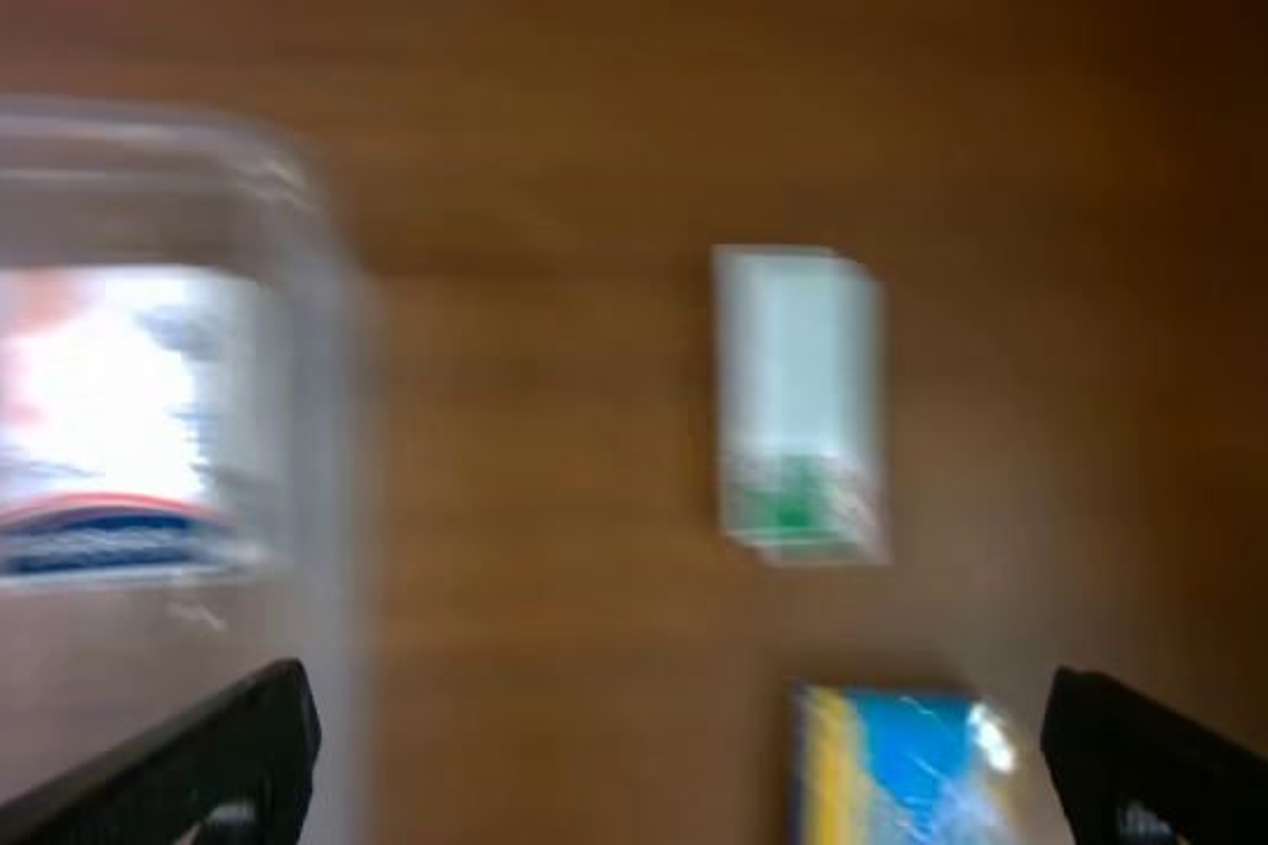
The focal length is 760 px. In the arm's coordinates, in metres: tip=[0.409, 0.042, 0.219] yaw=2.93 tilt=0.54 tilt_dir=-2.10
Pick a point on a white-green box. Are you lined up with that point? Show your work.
White-green box: pixel (797, 296)
Going straight down, the gripper lands at: (601, 545)
Gap right in the image ≈ 0.080 m
Gap up in the image ≈ 0.105 m
Image right, in the arm's axes = (cos(yaw), sin(yaw)) = (cos(2.93), sin(2.93)) = (-0.978, 0.210)
Image up, in the arm's axes = (-sin(yaw), cos(yaw)) = (-0.210, -0.978)
Move = gap right × image right + gap up × image up = 0.080 × (-0.978, 0.210) + 0.105 × (-0.210, -0.978) = (-0.100, -0.086) m
Goal = tip + move = (0.409, 0.042) + (-0.100, -0.086) = (0.309, -0.044) m
Length of the move = √((-0.100)² + (-0.086)²) = 0.132 m
Lined up (within 0.02 m)? 0.132 ≥ 0.02, so no
